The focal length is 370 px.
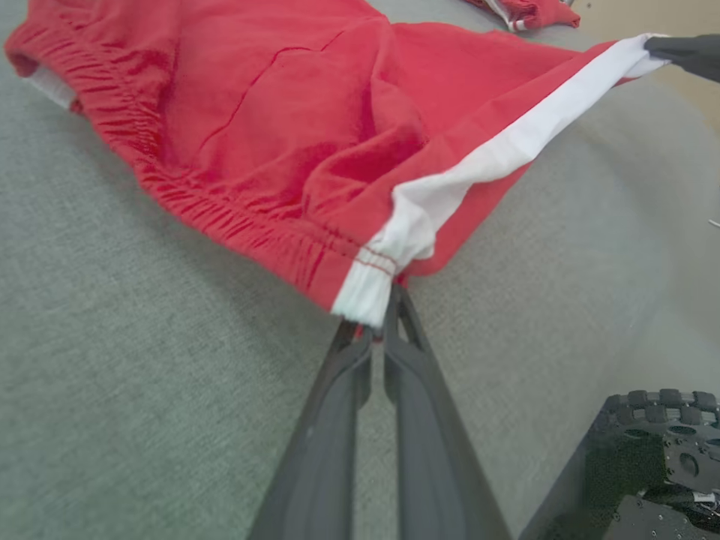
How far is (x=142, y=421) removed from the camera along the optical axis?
4.52 inches

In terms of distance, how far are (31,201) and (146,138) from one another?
5.0 centimetres

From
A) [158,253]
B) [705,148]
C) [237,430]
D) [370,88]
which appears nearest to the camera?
[237,430]

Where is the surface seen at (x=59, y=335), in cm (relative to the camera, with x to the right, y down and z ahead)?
(-10.0, 2.2, 12.0)

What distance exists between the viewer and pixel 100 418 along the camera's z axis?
0.367ft

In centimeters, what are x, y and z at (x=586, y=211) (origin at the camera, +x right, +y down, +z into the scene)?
(15.7, -4.1, 24.6)

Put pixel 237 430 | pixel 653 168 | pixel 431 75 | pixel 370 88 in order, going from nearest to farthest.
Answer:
pixel 237 430
pixel 370 88
pixel 431 75
pixel 653 168

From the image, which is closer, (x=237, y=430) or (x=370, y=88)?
(x=237, y=430)

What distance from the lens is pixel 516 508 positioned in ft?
0.439

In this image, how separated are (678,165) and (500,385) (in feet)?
1.096

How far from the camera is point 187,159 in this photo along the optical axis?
16.4cm

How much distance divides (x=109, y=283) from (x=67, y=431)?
0.168 ft

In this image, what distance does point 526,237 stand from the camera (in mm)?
213

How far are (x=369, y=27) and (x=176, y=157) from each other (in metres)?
0.154

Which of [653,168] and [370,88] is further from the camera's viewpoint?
[653,168]

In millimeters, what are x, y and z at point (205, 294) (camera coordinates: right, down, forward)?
(-59, 9, 141)

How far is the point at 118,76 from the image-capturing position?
158 mm

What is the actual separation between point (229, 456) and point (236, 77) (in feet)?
0.569

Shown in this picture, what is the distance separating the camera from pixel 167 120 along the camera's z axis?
0.572 feet

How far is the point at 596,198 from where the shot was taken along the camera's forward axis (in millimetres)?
258

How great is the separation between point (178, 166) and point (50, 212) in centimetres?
5.1

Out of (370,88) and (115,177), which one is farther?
(370,88)

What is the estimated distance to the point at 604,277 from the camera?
21.9cm
